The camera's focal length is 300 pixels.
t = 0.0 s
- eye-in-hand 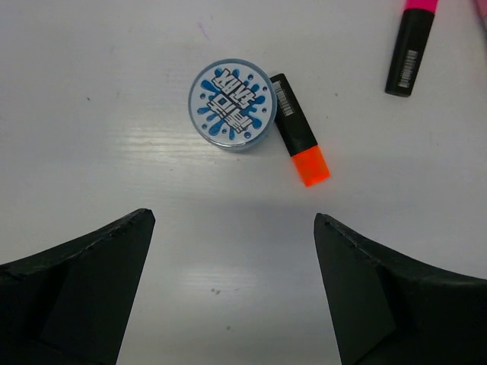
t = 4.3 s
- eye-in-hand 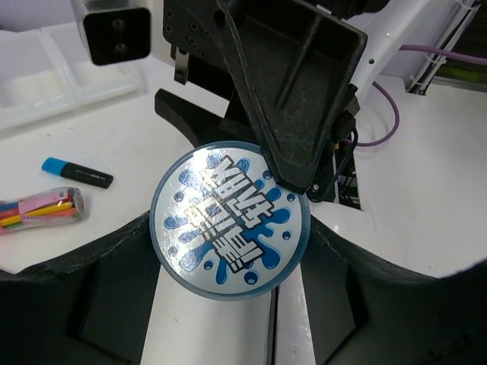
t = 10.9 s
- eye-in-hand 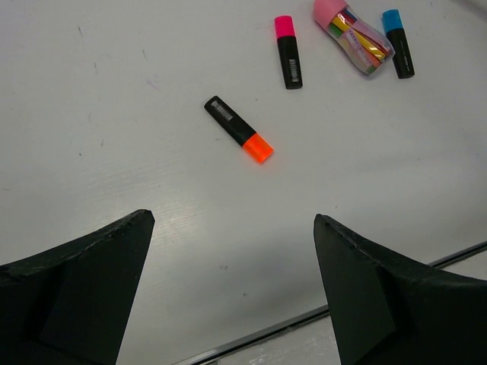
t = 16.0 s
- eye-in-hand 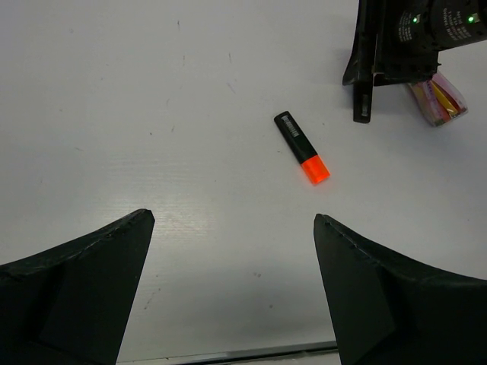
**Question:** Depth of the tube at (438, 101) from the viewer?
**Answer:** 40.6 cm

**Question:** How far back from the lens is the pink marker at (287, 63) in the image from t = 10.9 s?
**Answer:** 40.3 cm

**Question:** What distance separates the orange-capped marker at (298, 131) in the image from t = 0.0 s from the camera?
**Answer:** 26.8 cm

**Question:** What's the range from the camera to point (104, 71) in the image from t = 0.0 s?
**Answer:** 27.5 cm

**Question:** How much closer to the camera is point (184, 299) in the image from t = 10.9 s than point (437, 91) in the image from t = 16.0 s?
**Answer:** 6.3 cm

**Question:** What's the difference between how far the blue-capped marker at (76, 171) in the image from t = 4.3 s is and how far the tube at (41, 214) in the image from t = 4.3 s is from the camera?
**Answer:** 6.7 cm

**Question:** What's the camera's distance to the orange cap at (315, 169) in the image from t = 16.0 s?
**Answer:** 38.3 cm

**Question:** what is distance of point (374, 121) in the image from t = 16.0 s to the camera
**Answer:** 42.6 cm

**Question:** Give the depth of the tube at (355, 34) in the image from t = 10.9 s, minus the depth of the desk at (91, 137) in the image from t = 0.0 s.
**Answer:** 11.8 cm

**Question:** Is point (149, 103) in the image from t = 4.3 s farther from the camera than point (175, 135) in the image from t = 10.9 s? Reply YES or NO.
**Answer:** YES

